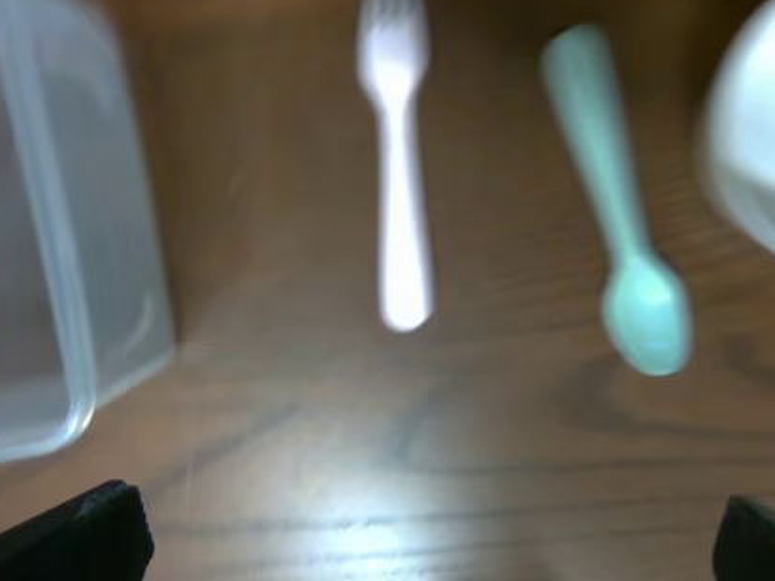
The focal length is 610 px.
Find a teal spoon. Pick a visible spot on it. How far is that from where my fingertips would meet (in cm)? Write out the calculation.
Where the fingertips would meet: pixel (421, 541), depth ≈ 9.5 cm
Teal spoon: pixel (647, 321), depth ≈ 28.1 cm
Ahead = object depth - fingertip depth = 28.1 - 9.5 = 18.6 cm
Right of the fingertips ≈ 10.4 cm
Down from the fingertips ≈ -3.2 cm
Total distance = √(ahead² + right² + down²) = √(18.6² + 10.4² + (-3.2)²) = 21.5 cm
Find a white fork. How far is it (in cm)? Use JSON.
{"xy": [393, 38], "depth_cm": 27.3}
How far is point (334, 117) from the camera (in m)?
0.284
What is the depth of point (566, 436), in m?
0.299
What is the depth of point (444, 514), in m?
0.306
